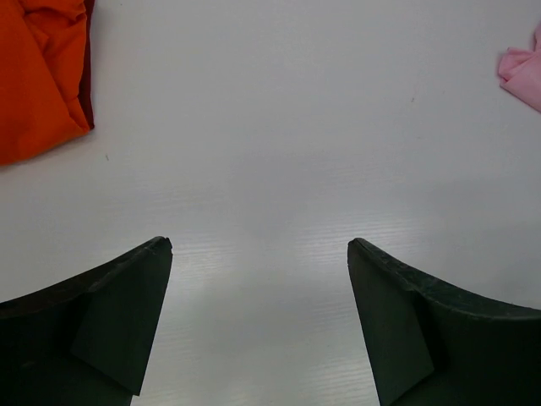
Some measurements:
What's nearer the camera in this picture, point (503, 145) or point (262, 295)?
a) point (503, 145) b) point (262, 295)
b)
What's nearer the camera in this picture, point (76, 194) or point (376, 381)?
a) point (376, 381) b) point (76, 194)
a)
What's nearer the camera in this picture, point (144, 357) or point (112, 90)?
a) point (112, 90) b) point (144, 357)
b)
